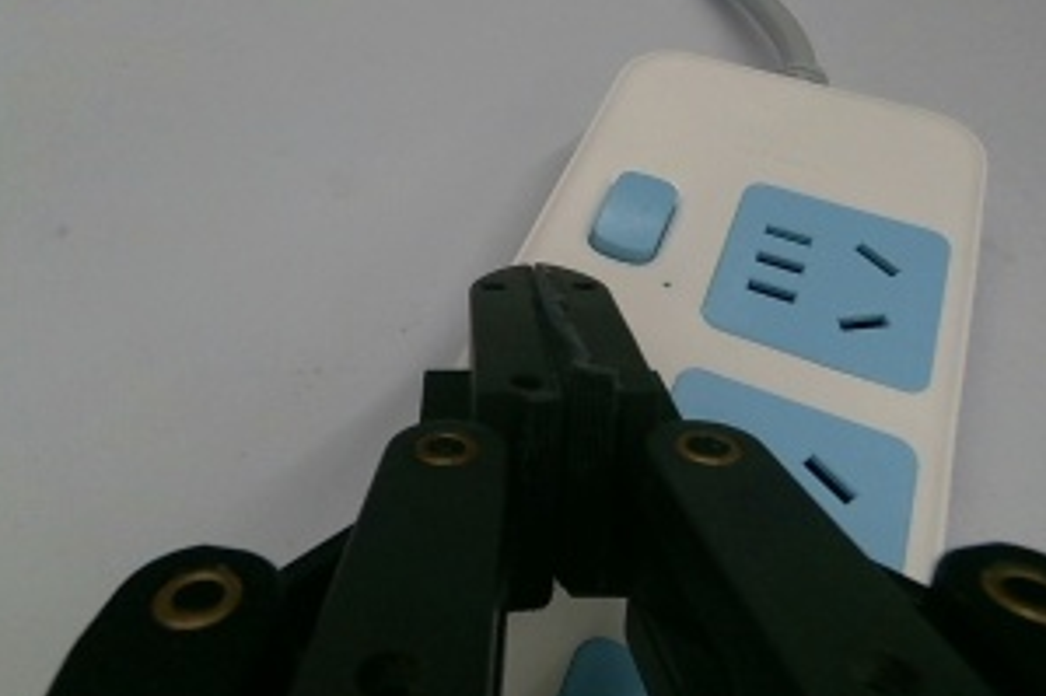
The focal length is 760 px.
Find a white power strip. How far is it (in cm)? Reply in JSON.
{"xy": [788, 134], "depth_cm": 14.3}
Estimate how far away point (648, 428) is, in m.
0.079
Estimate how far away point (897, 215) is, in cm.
13.2
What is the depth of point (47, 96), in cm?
20.0
